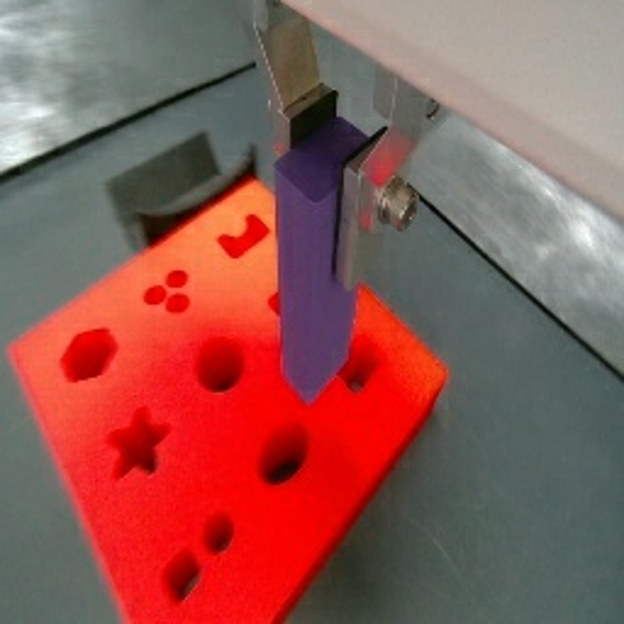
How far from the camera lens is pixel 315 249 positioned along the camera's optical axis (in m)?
0.135

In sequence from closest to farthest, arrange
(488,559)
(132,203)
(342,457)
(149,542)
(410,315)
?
(149,542), (342,457), (488,559), (410,315), (132,203)

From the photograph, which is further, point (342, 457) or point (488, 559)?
point (488, 559)

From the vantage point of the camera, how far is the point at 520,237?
386mm

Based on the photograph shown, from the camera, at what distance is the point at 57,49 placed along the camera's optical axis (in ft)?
1.482

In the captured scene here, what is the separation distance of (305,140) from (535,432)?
288mm

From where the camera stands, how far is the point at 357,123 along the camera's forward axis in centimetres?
49.6

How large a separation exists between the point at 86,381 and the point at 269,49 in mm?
224

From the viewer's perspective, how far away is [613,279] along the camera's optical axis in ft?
1.128

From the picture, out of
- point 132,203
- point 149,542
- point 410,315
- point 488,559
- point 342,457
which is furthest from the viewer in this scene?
point 132,203

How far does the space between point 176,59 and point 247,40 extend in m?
0.113

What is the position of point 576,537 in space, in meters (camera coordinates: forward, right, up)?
(0.275, 0.198, -0.122)

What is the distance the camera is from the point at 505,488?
291 mm

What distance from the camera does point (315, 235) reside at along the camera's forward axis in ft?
0.429

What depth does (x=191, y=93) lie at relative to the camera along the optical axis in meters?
0.539

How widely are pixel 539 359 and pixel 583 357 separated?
0.043m

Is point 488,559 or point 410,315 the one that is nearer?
point 488,559

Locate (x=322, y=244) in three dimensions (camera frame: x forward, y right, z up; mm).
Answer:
(135, 6, 18)

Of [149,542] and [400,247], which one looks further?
[400,247]

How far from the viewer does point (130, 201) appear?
39.8 cm

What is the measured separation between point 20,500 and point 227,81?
1.542 ft

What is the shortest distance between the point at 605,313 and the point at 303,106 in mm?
354

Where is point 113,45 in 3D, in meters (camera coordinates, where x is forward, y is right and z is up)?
(0.480, -0.243, 0.257)
